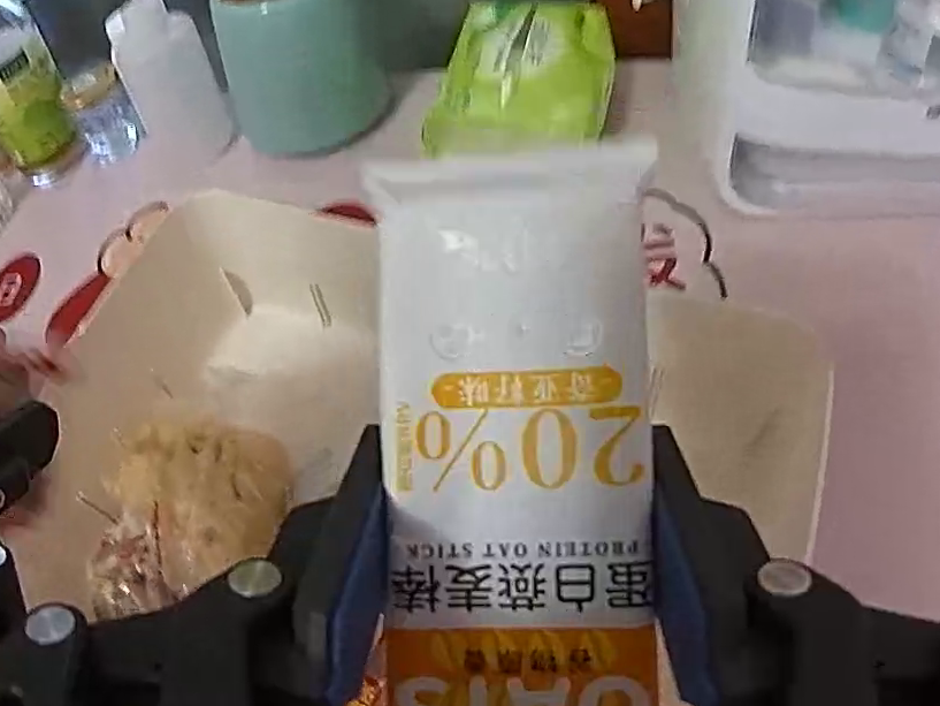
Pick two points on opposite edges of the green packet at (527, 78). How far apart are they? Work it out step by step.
Actual size ≈ 10.5 cm
Edge pixels: (442, 78), (612, 78)
Size in pixels = 612 - 442 = 170 px
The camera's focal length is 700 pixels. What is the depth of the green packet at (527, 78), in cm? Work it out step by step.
Depth = focal length · actual size / size in pixels = 700 · 10.5 / 170 = 43.2 cm
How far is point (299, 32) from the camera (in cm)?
40.8
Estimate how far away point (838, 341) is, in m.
0.35
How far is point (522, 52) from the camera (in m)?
0.41
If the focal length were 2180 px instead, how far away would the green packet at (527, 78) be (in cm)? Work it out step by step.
Depth = focal length · actual size / size in pixels = 2180 · 10.5 / 170 = 134.6 cm
